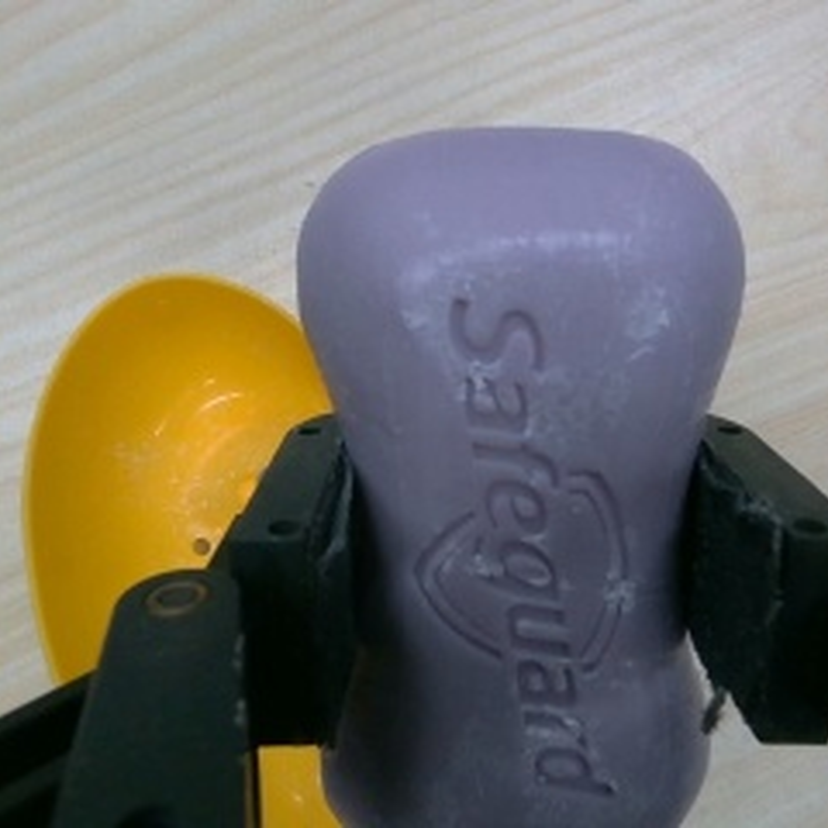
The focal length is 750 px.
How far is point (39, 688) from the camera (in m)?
0.195
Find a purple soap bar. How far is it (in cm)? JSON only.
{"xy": [515, 467], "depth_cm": 6.9}
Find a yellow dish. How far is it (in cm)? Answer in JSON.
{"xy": [150, 467], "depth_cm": 16.5}
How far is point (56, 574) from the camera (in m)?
0.149
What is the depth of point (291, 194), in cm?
19.9
